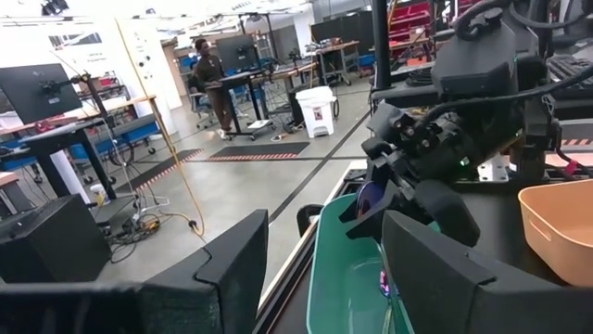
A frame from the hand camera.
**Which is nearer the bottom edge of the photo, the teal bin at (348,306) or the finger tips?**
the teal bin at (348,306)

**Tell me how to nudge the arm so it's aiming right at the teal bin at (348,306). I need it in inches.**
2.2 to the right, 10.2 down

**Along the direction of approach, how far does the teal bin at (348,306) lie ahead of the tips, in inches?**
8.8

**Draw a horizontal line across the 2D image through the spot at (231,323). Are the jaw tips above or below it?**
above

